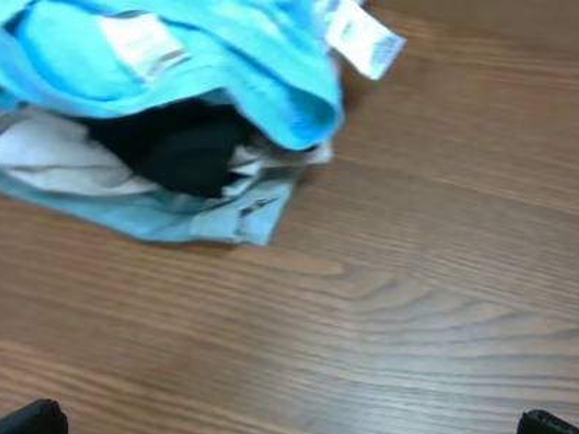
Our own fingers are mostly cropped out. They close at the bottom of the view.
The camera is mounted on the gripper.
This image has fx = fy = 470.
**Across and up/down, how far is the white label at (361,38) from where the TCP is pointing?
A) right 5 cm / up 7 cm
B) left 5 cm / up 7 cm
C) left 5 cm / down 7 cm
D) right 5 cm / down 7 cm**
A)

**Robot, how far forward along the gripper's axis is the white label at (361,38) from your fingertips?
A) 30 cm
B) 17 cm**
A)

